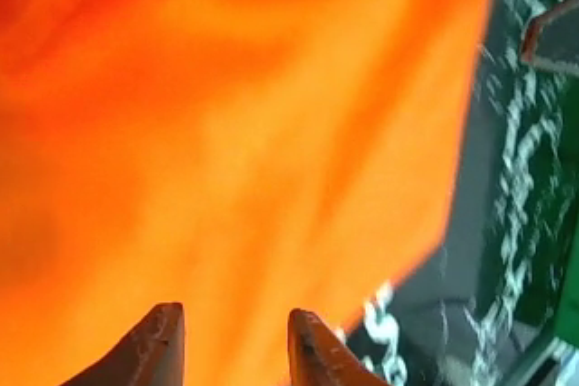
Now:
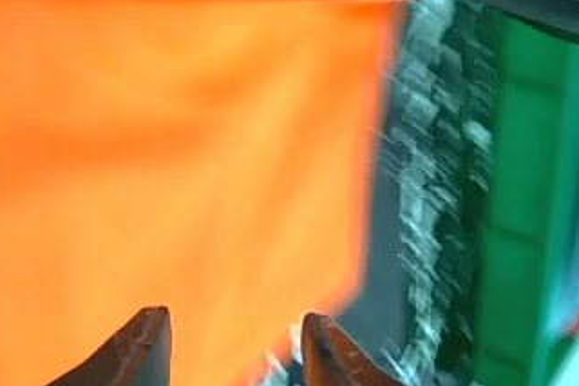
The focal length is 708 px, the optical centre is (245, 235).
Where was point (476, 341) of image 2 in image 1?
[561, 291]
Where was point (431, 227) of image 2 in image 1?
[525, 161]
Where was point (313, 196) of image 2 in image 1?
[397, 131]
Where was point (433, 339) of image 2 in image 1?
[514, 290]
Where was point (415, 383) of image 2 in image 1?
[490, 338]
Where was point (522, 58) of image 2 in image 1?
out of view
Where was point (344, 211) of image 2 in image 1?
[433, 149]
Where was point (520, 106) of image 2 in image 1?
out of view
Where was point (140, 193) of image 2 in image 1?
[161, 131]
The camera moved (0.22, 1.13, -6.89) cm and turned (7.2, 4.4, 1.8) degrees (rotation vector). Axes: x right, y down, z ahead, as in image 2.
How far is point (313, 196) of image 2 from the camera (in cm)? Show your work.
Same point in image 1: (397, 131)
Lens distortion: small
Without the rotation = (397, 131) rotated by (-7.2, -4.4, -1.8) degrees = (338, 218)
Parallax in x = 338 − 313 = 25 px
Pixels from centre = 338 − 245 = 93 px
Depth = (focal length × move right − pixels from centre × move ahead) ÷ parallax = (708 × 0.22 − 93 × (-6.89)) ÷ 25 = (155.76 − (-640.77)) ÷ 25 = 796.53 ÷ 25 = 31.9 cm
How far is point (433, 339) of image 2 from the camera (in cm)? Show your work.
Same point in image 1: (514, 290)
Lens distortion: small
Without the rotation = (514, 290) rotated by (-7.2, -4.4, -1.8) degrees = (460, 371)
Parallax in y = 371 − 339 = 32 px
Pixels from centre = 371 − 235 = 136 px
Depth = (focal length × move down − pixels from centre × move ahead) ÷ parallax = (708 × 1.13 − 136 × (-6.89)) ÷ 32 = (800.04 − (-937.04)) ÷ 32 = 1737.08 ÷ 32 = 54.3 cm
